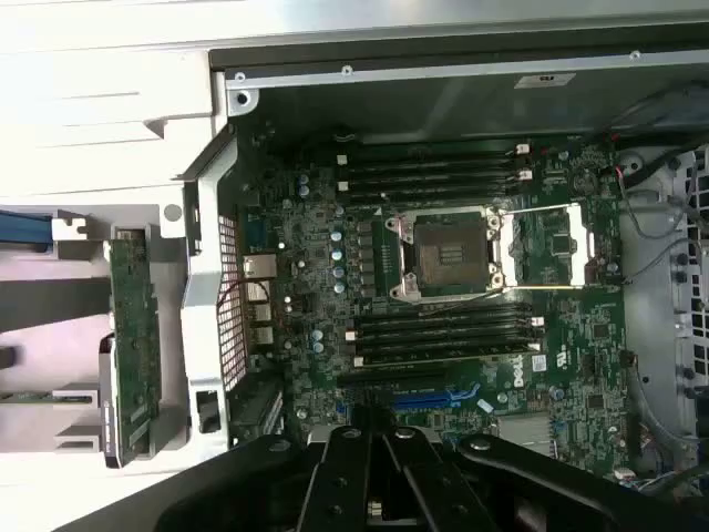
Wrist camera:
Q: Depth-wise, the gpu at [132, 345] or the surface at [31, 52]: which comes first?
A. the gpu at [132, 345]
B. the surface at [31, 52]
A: A
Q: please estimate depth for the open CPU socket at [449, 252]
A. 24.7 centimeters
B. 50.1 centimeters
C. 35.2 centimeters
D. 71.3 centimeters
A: C
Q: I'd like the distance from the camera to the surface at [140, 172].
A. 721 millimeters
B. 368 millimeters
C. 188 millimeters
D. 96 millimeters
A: B
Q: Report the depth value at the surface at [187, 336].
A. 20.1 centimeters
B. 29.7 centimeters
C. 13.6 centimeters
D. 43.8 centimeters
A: A
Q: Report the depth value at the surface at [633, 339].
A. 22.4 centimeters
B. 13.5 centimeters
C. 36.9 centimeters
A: C
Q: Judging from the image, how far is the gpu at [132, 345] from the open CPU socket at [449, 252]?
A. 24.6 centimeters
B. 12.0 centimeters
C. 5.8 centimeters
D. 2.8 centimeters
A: A
